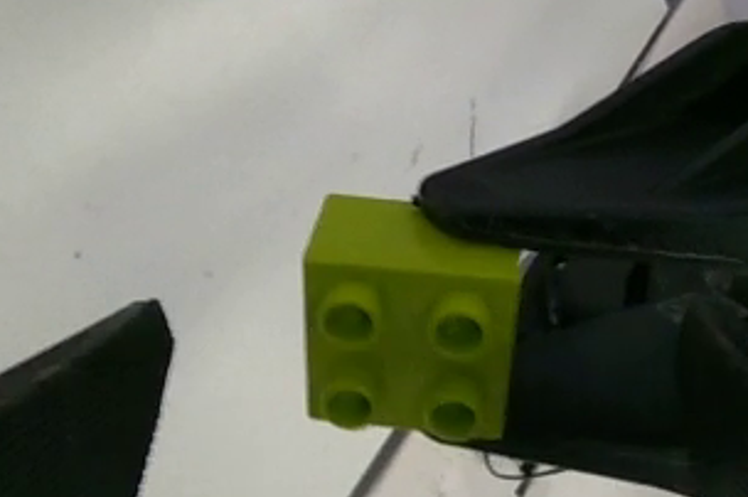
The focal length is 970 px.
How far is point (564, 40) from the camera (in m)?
0.609
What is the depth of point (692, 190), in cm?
14.5
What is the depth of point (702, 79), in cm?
17.2
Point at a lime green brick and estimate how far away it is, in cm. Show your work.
Pixel: (414, 308)
Edge pixels: (395, 425), (420, 213)
Size in the image = sqrt((420 - 395)^2 + (425 - 213)^2) = 213 px
Real size ≈ 3.3 cm
Distance from the camera = focal length * real size / size in the image = 970 * 3.3 / 213 = 15.0 cm
